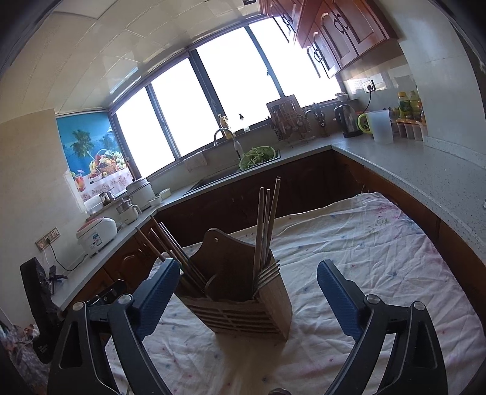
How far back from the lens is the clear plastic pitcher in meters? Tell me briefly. It's about 0.649 meters away.
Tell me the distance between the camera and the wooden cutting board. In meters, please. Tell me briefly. I'd estimate 0.263 meters.
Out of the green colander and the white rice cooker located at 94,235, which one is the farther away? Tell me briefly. The farther one is the green colander.
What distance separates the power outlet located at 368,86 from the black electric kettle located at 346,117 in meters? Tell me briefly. I'd say 0.462 meters.
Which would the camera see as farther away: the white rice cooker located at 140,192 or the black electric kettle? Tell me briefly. The more distant is the white rice cooker.
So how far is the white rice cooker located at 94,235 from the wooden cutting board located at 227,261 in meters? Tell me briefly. Estimated: 1.272 meters.
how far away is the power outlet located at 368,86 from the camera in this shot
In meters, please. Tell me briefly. I'd estimate 0.987 meters.
